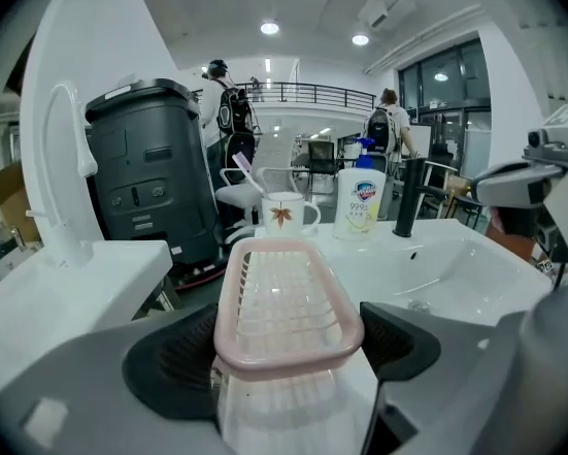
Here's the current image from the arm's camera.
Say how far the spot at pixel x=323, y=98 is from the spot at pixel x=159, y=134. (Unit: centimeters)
About 622.9 cm.
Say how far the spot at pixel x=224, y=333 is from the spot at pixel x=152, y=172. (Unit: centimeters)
About 75.2 cm.
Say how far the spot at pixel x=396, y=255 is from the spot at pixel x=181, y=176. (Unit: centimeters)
About 81.3 cm.
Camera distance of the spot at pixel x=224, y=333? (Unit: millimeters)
About 74 mm.
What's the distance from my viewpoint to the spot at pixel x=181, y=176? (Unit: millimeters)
About 606 mm.
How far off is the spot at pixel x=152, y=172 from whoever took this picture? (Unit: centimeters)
About 52.7 cm.
